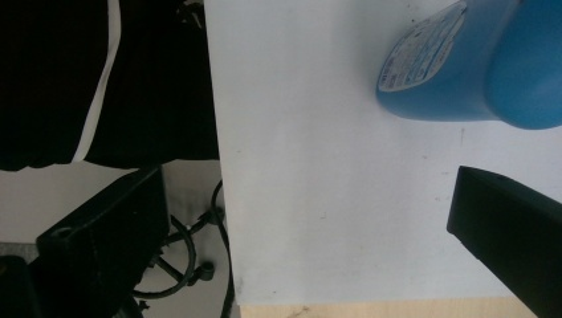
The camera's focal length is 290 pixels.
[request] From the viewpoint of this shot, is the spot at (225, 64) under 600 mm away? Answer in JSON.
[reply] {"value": true}
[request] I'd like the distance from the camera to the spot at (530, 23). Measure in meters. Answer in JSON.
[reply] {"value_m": 0.105}
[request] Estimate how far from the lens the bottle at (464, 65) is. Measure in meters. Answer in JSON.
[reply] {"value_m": 0.137}
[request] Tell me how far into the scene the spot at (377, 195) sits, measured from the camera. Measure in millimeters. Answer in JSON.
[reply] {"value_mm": 291}
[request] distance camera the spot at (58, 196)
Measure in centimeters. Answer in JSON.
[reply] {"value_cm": 102.7}
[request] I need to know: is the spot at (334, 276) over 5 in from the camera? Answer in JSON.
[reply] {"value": true}
